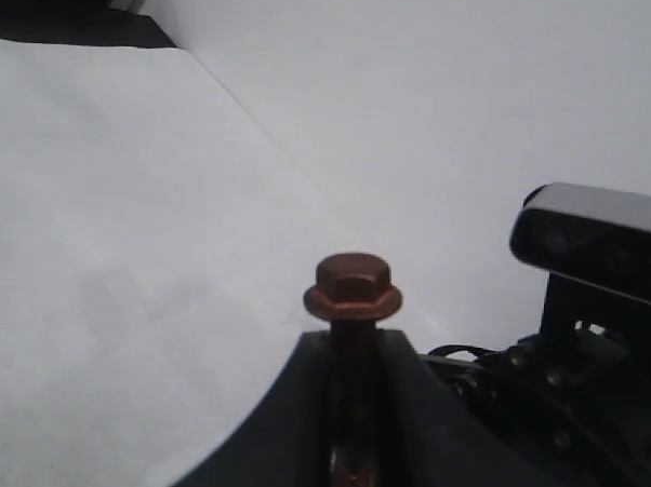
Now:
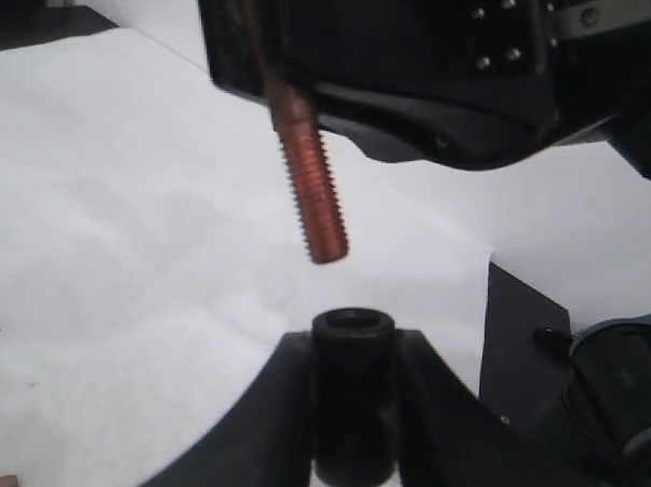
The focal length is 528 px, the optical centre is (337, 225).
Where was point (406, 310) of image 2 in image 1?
hidden
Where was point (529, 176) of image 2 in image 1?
hidden
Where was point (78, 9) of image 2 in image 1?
[140, 18]
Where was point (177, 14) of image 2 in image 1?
[236, 52]
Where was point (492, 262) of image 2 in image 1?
hidden
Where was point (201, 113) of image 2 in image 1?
[232, 154]
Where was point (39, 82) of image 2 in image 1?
[85, 86]
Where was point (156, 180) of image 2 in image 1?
[173, 216]
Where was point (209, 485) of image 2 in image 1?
on the gripper
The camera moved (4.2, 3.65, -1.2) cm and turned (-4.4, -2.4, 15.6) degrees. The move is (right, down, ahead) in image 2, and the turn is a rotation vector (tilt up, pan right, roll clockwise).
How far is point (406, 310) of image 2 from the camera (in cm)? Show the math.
Same point in image 1: hidden, so can't triangulate
Depth by eye: about 55.0 cm
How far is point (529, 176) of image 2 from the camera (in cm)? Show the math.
Same point in image 1: hidden, so can't triangulate
Depth by eye: about 64.9 cm
